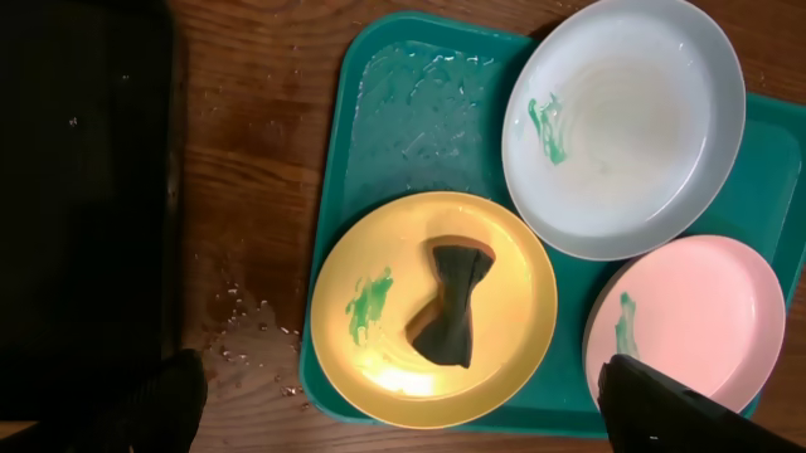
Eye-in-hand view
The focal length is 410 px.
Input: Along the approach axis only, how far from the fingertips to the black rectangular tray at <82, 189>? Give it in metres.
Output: about 0.183 metres
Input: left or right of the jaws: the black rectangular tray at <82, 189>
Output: left
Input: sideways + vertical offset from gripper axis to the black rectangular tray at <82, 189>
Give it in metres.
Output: 0.215 metres left, 0.023 metres down
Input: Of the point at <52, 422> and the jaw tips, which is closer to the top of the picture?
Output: the jaw tips
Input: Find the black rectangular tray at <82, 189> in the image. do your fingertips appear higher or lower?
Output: lower
